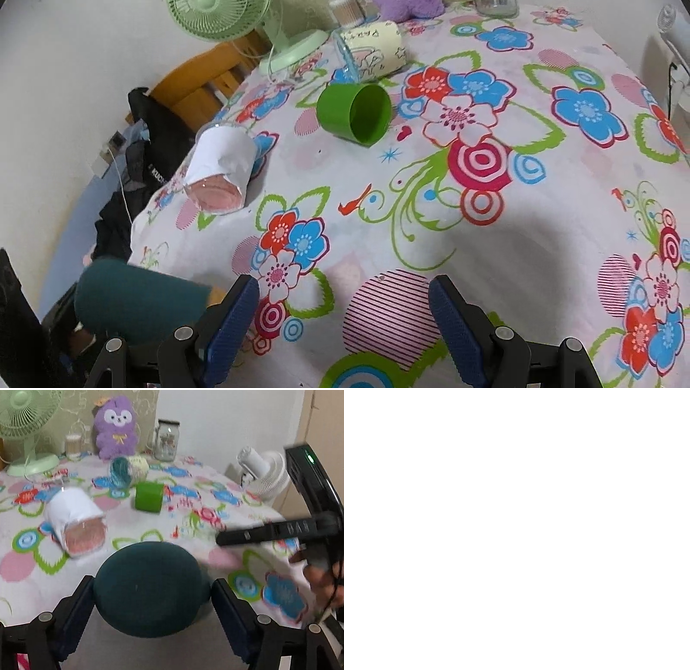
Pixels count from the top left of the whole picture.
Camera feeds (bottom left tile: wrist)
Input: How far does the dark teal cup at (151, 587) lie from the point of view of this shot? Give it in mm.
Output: 104
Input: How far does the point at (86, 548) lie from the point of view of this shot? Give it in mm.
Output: 227
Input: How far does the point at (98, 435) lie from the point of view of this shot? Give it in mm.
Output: 537
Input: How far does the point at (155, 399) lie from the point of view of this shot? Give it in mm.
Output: 607
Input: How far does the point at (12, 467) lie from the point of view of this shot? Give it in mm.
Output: 390
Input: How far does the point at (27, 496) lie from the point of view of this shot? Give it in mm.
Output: 315
